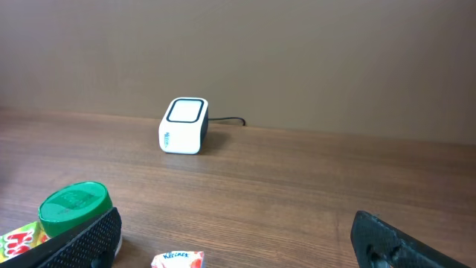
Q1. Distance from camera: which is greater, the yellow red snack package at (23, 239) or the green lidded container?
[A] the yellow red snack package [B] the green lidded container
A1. A

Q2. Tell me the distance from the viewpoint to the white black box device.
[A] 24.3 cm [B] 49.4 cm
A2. B

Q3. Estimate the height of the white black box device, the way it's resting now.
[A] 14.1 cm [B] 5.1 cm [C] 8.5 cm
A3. C

